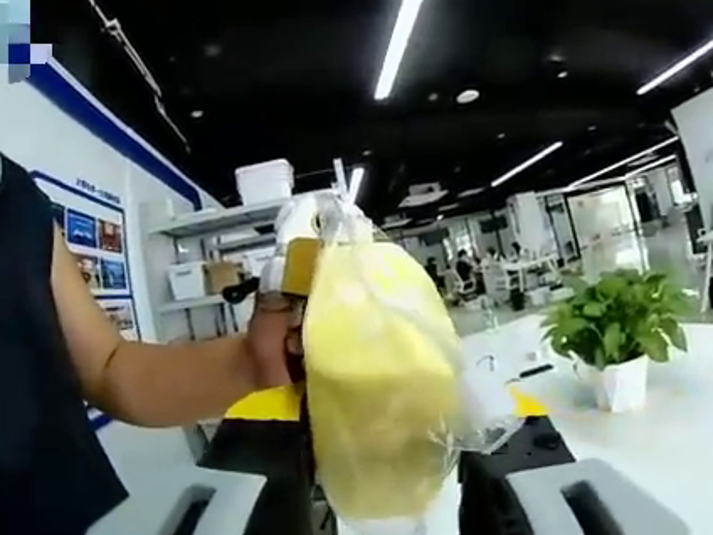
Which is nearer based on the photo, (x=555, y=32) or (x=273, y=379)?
(x=273, y=379)

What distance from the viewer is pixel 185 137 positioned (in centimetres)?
298.5

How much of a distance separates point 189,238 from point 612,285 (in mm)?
3087

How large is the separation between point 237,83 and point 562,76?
3.060m

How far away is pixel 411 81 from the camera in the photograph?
274.9cm

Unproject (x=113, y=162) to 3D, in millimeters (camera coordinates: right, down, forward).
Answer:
(-1643, -642, 1884)

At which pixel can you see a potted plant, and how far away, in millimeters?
(616, 322), 565 millimeters

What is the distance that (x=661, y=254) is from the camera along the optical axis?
394.4cm

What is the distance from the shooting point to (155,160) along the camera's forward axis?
99.08 inches

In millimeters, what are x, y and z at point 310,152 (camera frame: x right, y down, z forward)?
(-550, -1322, 3931)

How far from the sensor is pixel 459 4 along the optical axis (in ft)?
5.856

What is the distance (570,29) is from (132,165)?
357.3 centimetres

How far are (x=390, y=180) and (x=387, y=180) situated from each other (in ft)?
0.173

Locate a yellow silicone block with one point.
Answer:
(380, 391)

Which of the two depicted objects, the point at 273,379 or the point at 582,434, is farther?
the point at 582,434

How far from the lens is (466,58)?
8.001 feet

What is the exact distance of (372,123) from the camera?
3465 mm

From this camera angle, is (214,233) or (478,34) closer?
(478,34)

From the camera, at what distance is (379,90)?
2.647m
